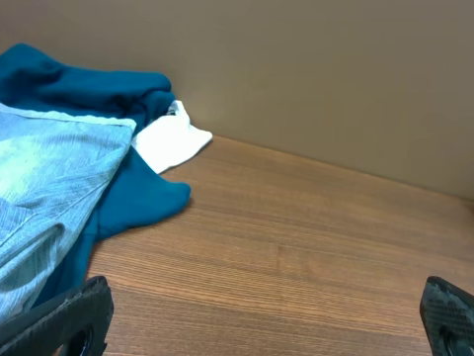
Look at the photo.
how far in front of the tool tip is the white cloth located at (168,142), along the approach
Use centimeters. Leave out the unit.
39.9

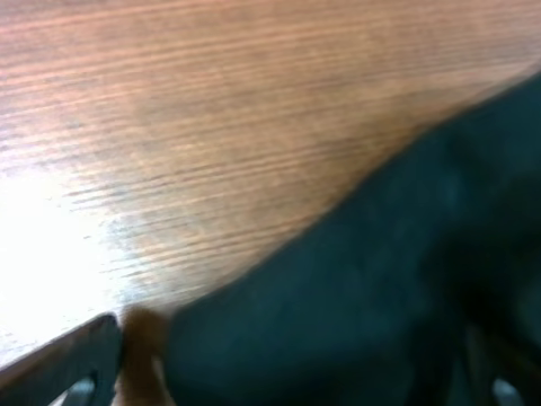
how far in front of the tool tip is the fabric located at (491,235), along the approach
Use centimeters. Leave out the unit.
3.0

